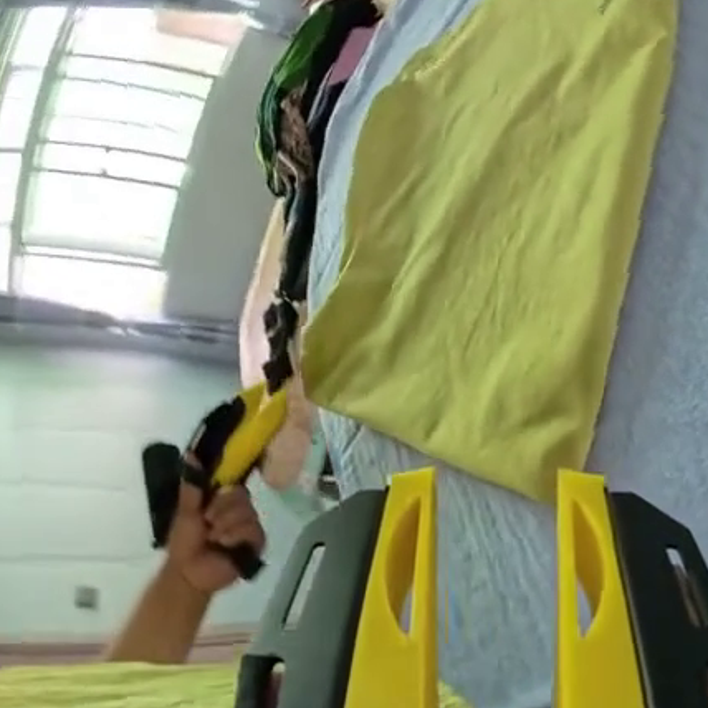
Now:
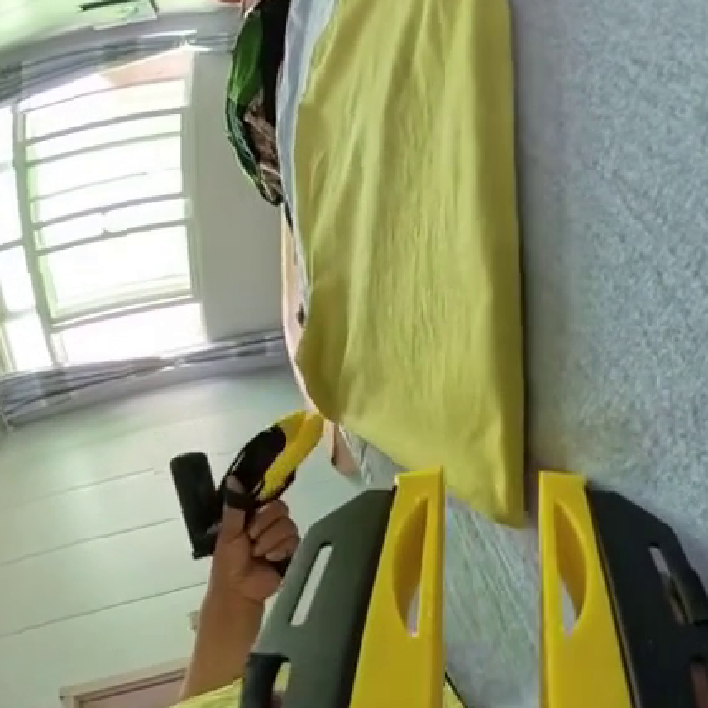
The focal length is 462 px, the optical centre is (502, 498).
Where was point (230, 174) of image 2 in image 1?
[239, 156]
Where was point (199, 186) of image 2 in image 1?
[203, 158]
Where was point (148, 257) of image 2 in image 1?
[132, 211]
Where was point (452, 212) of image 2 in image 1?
[565, 227]
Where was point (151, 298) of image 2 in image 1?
[121, 253]
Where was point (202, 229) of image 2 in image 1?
[192, 201]
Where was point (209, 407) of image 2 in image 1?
[147, 382]
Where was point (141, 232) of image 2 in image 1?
[134, 184]
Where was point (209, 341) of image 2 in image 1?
[163, 316]
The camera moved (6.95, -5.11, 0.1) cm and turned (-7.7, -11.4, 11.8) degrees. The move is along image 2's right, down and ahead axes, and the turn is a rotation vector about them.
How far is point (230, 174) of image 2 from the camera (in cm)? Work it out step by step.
Match in image 1: (239, 156)
Lens distortion: too large to triangulate
Depth by eye ≈ 265.1 cm
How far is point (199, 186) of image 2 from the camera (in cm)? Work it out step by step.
Match in image 1: (203, 158)
Lens distortion: too large to triangulate
Depth by eye ≈ 261.2 cm
